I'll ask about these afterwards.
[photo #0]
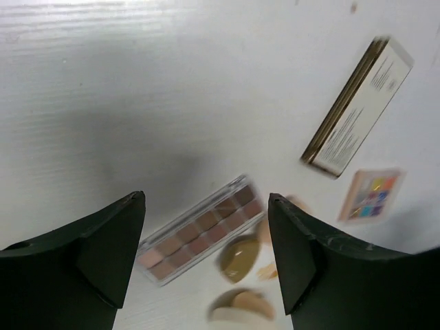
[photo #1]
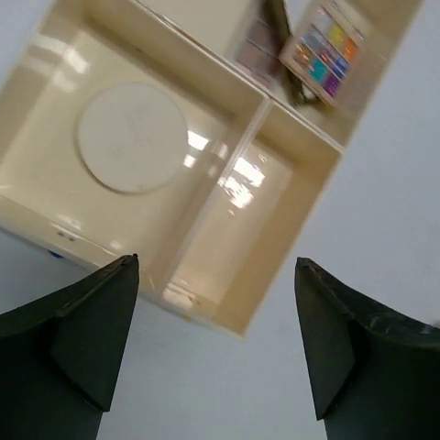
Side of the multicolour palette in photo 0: right.
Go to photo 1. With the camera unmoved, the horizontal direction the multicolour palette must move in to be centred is left.
